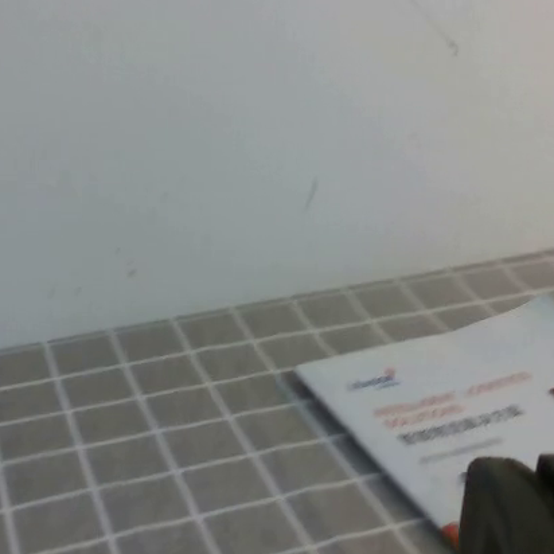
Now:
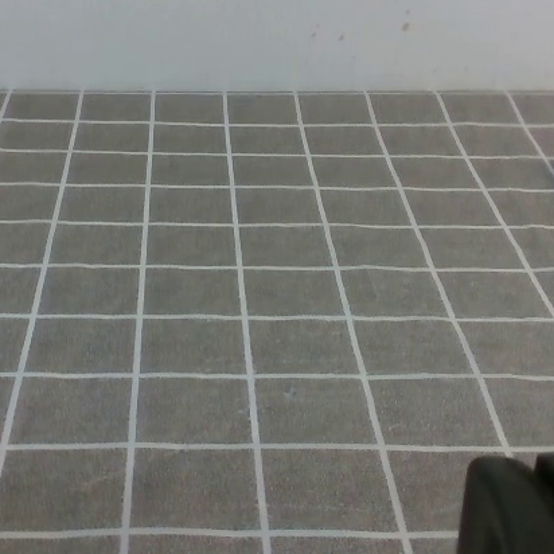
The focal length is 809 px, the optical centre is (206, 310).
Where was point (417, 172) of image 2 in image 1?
[170, 409]
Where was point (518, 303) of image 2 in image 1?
[274, 536]
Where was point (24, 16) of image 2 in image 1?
out of view
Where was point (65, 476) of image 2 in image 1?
out of view
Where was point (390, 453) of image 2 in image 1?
out of view
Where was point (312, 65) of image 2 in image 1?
[59, 314]
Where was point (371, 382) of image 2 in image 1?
out of view
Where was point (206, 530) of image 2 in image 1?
out of view
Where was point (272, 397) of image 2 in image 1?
out of view
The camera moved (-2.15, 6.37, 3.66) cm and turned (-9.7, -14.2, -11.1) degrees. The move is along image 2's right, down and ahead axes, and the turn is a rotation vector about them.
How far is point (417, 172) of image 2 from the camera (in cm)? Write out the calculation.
In image 1: (170, 409)
Lens distortion: small
With the camera's turn undone = (170, 409) rotated by (9.7, 14.2, 11.1) degrees = (366, 283)
Disparity in y = 283 − 172 = 111 px
Pixels from centre = 283 − 310 = -27 px
Depth = (focal length × move down − pixels from centre × move ahead) ÷ disparity = (809 × 6.37 − (-27) × 3.66) ÷ 111 = (5153.33 − (-98.82)) ÷ 111 = 5252.15 ÷ 111 = 47.3 cm
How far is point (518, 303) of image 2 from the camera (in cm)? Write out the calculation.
In image 1: (274, 536)
Lens distortion: small
With the camera's turn undone = (274, 536) rotated by (9.7, 14.2, 11.1) degrees = (444, 429)
Disparity in y = 429 − 303 = 126 px
Pixels from centre = 429 − 310 = 119 px
Depth = (focal length × move down − pixels from centre × move ahead) ÷ disparity = (809 × 6.37 − 119 × 3.66) ÷ 126 = (5153.33 − 435.54) ÷ 126 = 4717.79 ÷ 126 = 37.4 cm
